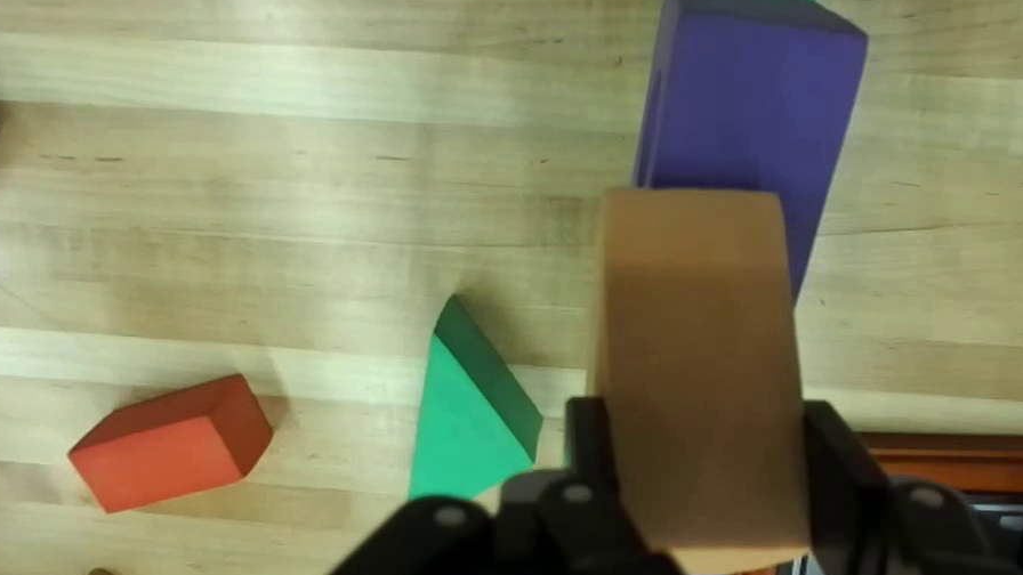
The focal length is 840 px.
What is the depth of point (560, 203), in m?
0.34
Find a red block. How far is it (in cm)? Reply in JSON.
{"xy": [178, 445], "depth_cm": 36.6}
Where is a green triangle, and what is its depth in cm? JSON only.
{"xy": [477, 434], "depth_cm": 34.6}
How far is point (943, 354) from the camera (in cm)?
35.2
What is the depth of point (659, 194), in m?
0.17
